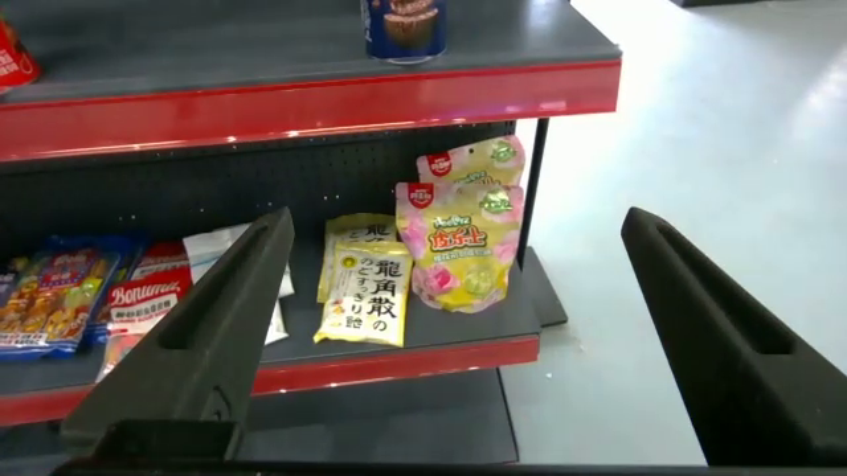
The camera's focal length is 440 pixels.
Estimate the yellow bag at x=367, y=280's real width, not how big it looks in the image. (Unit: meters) Just about 0.121 m.
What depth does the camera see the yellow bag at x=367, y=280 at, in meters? The camera is 0.695 m from the yellow bag at x=367, y=280.
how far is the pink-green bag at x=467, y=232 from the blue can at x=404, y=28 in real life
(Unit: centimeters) I get 32.7 cm.
